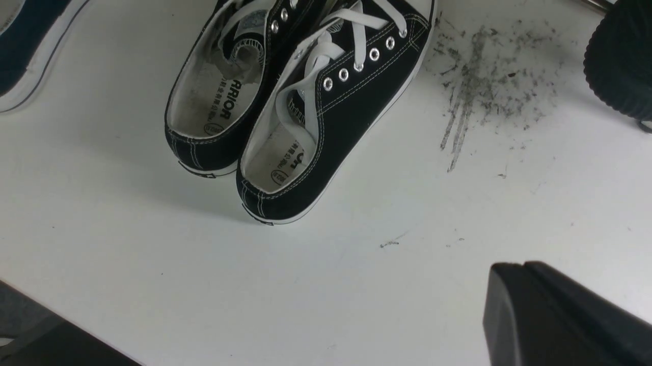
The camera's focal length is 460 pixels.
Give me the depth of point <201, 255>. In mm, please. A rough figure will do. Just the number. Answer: 392
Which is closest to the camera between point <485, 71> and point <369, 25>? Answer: point <369, 25>
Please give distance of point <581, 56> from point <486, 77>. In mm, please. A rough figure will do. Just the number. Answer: 101
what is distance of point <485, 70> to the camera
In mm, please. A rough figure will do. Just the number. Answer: 448
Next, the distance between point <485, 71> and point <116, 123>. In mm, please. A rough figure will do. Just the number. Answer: 344
